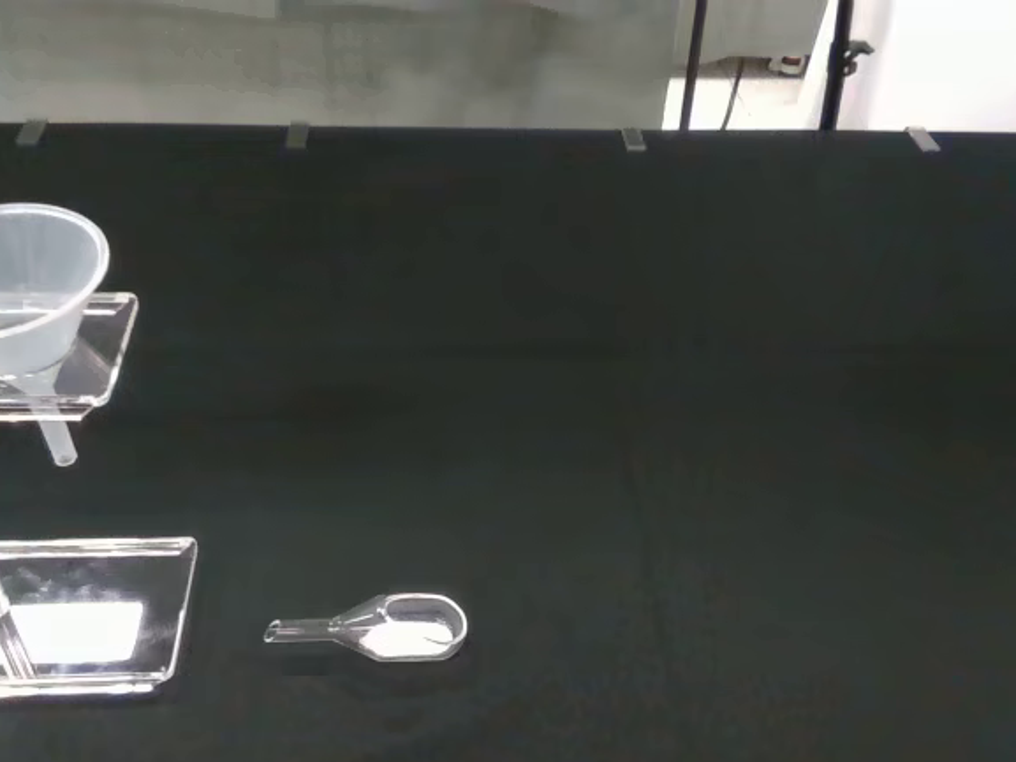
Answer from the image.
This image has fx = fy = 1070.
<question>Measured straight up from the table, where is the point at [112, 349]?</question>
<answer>186mm.</answer>
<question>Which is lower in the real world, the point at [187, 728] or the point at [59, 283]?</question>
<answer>The point at [187, 728].</answer>
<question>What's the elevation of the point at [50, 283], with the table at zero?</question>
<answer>206mm.</answer>
